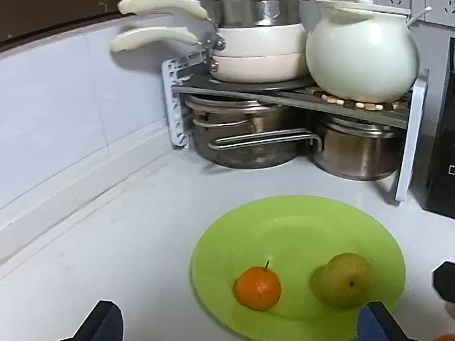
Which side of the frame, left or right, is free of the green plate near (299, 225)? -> left
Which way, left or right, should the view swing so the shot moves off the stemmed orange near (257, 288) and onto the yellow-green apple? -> right
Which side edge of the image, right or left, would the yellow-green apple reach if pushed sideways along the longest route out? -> left
